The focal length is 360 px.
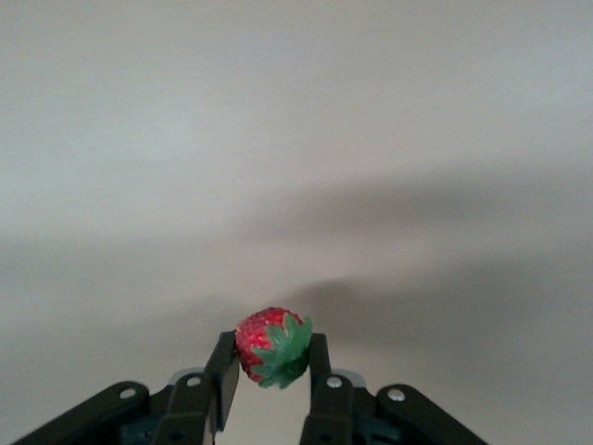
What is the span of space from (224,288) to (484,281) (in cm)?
15.7

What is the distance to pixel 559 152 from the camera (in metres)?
0.198

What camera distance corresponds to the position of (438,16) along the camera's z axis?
0.628 ft

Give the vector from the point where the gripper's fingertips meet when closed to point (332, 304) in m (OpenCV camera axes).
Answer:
(0.031, -0.010, 0.056)

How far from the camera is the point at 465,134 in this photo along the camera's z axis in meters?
0.200

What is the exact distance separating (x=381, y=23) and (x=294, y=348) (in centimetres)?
17.3

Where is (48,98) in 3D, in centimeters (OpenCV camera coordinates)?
(-15.0, -7.5, 21.3)

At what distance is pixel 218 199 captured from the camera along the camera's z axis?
0.215 m

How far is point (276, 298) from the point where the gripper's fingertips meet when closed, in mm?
60

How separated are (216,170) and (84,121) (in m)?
0.085

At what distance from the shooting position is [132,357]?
0.772ft

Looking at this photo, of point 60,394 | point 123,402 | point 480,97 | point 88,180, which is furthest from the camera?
point 60,394

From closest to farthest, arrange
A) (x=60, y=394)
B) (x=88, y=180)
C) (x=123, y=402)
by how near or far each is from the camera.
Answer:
(x=123, y=402), (x=88, y=180), (x=60, y=394)

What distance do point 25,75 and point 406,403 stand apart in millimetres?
263

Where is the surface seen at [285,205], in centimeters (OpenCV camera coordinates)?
(-0.8, -1.1, 21.3)

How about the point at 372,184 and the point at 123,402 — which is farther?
the point at 372,184

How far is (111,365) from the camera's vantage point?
23.8 cm

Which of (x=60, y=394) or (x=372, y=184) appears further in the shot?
(x=60, y=394)

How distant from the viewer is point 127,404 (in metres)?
0.104

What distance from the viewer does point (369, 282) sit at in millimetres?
216

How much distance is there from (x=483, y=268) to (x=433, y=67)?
0.119m

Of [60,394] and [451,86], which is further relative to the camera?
[60,394]

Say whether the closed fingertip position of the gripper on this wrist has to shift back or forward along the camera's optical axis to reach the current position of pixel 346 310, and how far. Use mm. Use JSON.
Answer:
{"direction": "forward", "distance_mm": 56}

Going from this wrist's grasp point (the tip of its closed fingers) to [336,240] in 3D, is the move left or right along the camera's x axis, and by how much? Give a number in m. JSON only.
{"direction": "right", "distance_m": 0.033}

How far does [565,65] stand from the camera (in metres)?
0.191

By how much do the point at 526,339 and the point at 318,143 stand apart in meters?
0.173

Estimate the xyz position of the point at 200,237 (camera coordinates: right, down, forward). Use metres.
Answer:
(-0.060, 0.008, 0.219)
